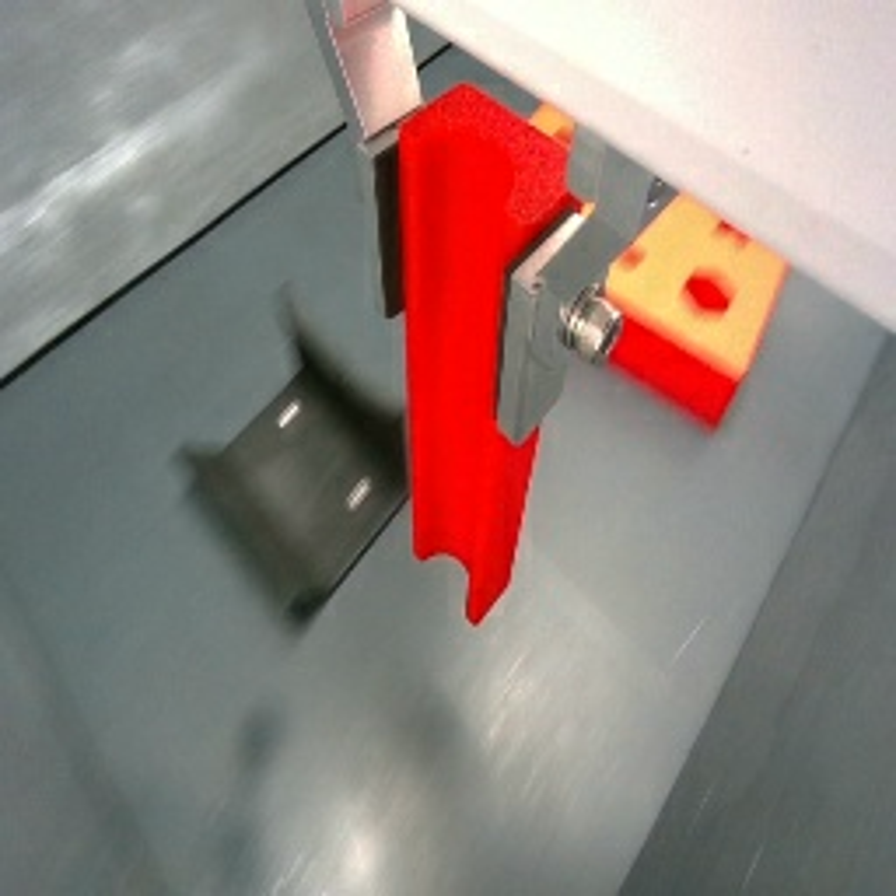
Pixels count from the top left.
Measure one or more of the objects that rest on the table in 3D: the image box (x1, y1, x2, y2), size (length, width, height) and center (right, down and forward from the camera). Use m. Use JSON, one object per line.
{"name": "black metal bracket", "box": [186, 315, 406, 620], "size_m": [0.117, 0.105, 0.049], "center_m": [-0.101, 0.012, 0.364]}

